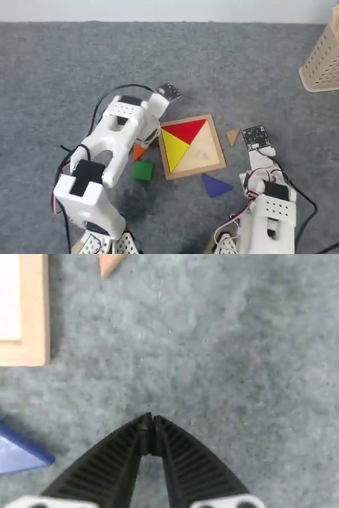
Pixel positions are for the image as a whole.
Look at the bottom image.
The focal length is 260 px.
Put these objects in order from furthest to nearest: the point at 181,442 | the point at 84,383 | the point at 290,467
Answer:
1. the point at 290,467
2. the point at 84,383
3. the point at 181,442

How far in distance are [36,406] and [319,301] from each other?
0.165m

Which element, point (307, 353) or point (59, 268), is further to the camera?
point (307, 353)

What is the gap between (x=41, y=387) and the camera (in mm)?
126

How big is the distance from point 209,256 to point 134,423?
0.315 feet

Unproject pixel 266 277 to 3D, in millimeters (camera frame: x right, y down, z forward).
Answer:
(53, -58, 145)

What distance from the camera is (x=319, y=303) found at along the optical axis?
5.99 inches

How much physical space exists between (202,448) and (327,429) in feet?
0.319

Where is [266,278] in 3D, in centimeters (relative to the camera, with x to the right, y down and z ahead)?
(5.4, -5.7, 14.5)

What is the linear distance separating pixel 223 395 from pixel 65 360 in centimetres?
8.5

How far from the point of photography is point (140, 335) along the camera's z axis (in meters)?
0.134

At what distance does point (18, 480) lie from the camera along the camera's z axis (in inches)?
4.97

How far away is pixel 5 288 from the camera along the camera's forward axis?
116 millimetres

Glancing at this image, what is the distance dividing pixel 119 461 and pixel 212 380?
0.069m

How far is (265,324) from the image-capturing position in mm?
146

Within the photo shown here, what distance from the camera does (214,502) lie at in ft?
0.246

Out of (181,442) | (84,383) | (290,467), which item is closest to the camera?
(181,442)

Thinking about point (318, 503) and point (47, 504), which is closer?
point (47, 504)

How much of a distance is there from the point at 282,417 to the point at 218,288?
0.081 meters

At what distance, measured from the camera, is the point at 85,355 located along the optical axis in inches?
5.07

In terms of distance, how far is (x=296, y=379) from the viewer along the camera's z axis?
0.152 metres

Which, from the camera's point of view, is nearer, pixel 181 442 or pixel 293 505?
pixel 181 442

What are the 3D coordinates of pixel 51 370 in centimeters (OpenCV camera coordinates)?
(-5.8, -0.5, 12.6)
